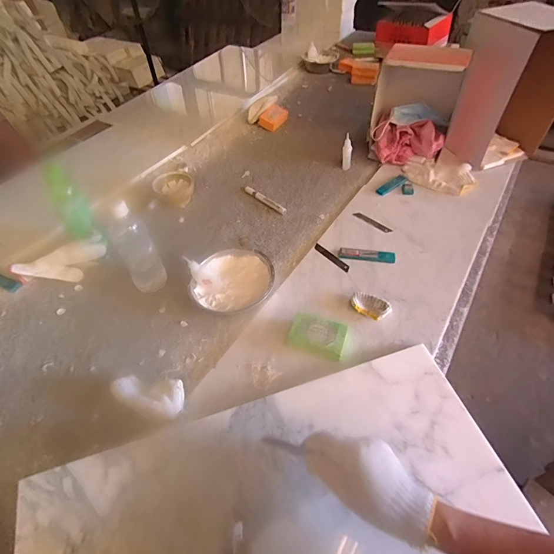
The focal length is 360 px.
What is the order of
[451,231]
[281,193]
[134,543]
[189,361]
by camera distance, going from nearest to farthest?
[134,543] → [189,361] → [451,231] → [281,193]

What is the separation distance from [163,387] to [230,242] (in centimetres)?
35.9

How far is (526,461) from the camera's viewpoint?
3.901 ft

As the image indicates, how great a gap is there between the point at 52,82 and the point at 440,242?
2.567 metres

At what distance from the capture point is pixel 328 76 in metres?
1.354

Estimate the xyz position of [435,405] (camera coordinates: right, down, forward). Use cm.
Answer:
(23.9, 19.3, 53.7)

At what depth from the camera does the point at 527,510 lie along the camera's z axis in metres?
0.461

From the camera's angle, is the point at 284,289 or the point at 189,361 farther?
the point at 284,289

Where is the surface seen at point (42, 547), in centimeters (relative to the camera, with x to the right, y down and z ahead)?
(-26.6, 30.7, 40.4)

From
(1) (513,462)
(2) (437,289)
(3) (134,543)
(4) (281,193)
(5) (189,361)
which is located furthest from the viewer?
(1) (513,462)

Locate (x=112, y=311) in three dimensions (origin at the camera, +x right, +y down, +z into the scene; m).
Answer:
(-0.319, 0.067, 0.692)

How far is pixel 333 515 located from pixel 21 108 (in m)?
2.687

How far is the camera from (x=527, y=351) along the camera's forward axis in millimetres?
1454

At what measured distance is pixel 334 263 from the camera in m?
0.734

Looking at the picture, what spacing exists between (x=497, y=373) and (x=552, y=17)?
3.796 ft

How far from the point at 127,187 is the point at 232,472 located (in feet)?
2.311

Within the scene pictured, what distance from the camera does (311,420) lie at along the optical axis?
0.511m

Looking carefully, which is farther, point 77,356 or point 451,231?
point 451,231

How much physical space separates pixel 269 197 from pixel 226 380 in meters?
0.487

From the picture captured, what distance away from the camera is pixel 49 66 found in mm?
2217

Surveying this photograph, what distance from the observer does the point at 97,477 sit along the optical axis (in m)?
0.453

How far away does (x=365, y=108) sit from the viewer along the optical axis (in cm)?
112.7
